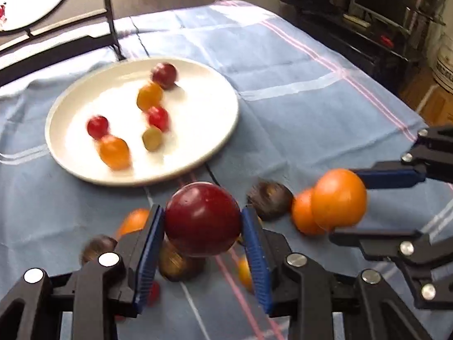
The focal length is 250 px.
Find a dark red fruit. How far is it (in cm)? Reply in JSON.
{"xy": [202, 219], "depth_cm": 10.6}
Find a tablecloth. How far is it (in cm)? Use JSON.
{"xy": [288, 92], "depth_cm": 38.7}
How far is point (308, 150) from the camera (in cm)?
30.0
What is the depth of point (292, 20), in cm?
125.1
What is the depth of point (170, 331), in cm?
16.3
